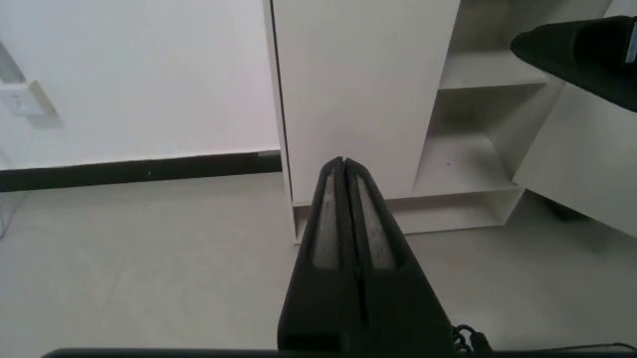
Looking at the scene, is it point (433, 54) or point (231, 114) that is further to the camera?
point (231, 114)

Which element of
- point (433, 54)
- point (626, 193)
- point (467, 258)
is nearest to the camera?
point (433, 54)

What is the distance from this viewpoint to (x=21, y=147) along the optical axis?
2.272 feet

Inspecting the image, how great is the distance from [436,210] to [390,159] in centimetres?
22.8

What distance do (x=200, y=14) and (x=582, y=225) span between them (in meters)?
0.873

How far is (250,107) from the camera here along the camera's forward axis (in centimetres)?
68.9

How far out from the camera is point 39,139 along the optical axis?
0.685m

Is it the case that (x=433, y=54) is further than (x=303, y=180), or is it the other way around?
(x=303, y=180)

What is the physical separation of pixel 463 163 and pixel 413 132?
0.197 meters

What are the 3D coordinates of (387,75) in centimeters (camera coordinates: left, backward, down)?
(-9.6, -42.3, -14.2)

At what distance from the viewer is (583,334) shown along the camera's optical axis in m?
0.518

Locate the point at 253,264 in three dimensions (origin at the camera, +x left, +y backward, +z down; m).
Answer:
(0.118, -0.617, 0.155)

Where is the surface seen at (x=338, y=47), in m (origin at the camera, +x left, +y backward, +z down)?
(-0.029, -0.393, -0.166)

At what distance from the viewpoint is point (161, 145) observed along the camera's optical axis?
724mm

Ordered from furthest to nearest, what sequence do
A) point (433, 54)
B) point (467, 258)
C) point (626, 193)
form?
point (467, 258) > point (626, 193) > point (433, 54)

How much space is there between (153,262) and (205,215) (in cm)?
13.6

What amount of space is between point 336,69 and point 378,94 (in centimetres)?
7.0

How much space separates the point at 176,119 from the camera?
2.258ft

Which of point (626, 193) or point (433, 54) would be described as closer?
point (433, 54)

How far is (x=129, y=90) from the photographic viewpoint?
0.641 metres

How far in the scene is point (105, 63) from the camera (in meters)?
0.603

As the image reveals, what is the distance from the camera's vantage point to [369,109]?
1.490ft

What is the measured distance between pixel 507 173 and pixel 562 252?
0.690ft
